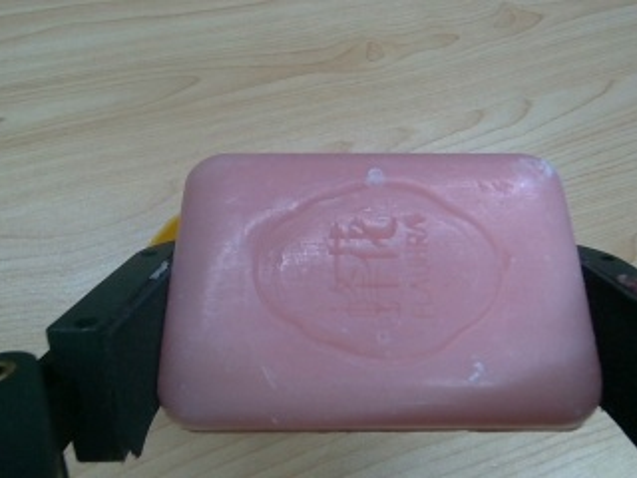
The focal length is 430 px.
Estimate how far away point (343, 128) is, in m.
0.24
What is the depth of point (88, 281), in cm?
19.1
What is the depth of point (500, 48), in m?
0.27
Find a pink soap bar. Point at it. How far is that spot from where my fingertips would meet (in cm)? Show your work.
Where the fingertips would meet: at (363, 267), depth ≈ 11.4 cm
Pink soap bar: at (377, 301), depth ≈ 7.6 cm
Ahead = object depth - fingertip depth = 7.6 - 11.4 = -3.8 cm
Right of the fingertips ≈ -0.1 cm
Down from the fingertips ≈ 0.3 cm
Total distance = √(ahead² + right² + down²) = √((-3.8)² + (-0.1)² + 0.3²) = 3.8 cm
